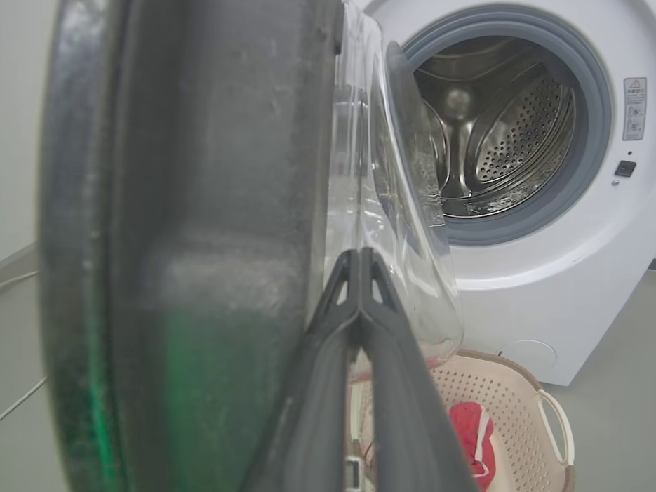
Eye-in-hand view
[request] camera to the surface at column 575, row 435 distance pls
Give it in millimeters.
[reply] 608mm
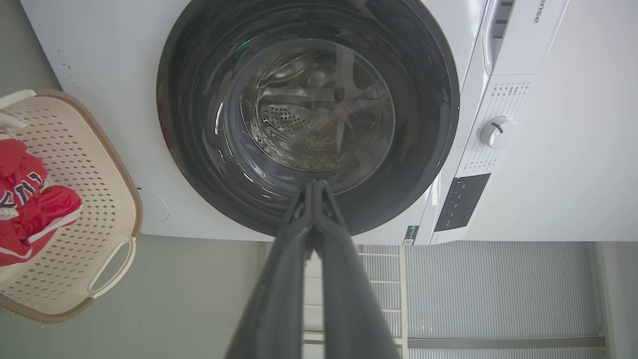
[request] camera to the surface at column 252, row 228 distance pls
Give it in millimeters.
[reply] 529mm
